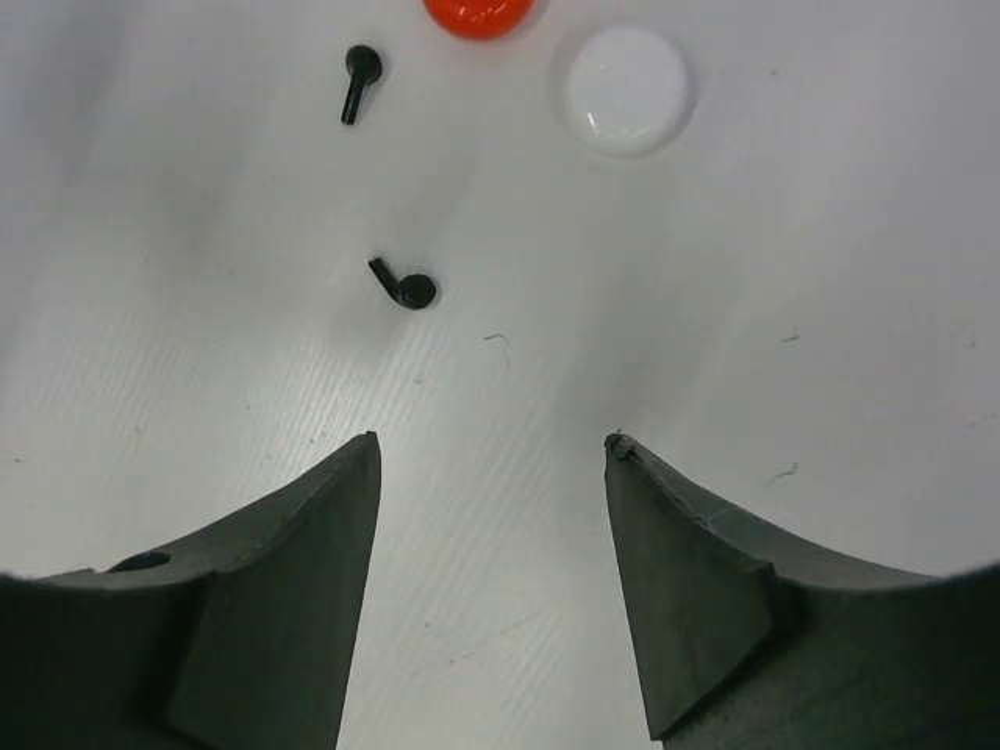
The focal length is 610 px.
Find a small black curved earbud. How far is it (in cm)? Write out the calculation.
Pixel: (414, 289)
Endpoints: (377, 277), (433, 298)
Size in the image = sqrt((433 - 377)^2 + (298 - 277)^2) = 60 px
Actual size: about 2.7 cm
Distance = focal length * actual size / size in the image = 610 * 2.7 / 60 = 27.4 cm
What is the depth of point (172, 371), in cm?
28.5
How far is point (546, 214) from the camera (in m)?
0.26
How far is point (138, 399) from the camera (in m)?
0.29
